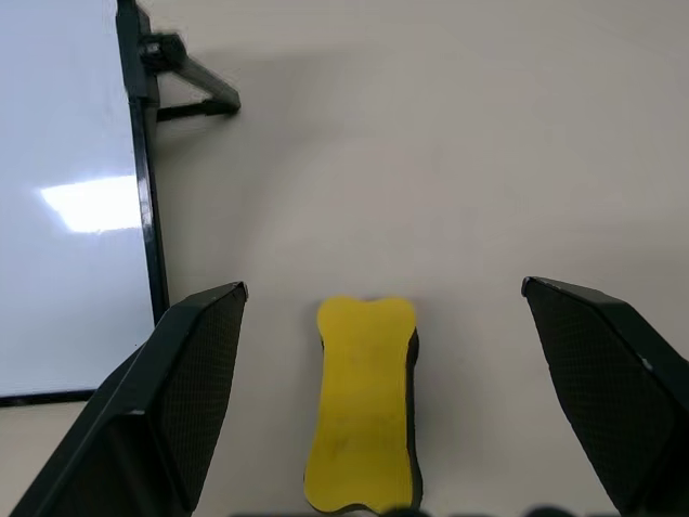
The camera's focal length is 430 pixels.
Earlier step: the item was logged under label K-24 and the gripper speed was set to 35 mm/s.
depth from camera for pixel (308,353)
Round it.
About 17 centimeters from the camera.
How far is the yellow eraser located at (361,405) from where the picture was taken? Round it.
15 centimeters from the camera.
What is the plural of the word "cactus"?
Cacti or cactuses
Need the farther of pixel (223,306) and pixel (78,175) from the camera.
Pixel (78,175) is further away.
How far back from the lens is pixel (467,352)? Round it.
Depth: 17 centimeters.
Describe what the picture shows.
A yellow and black eraser lies on a pale surface between two black gripper fingers, with a black-framed white board at the left.
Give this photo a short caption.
Yellow eraser between gripper fingers
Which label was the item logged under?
K-24
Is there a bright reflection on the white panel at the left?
Yes, a bright patch of light is reflected on it.
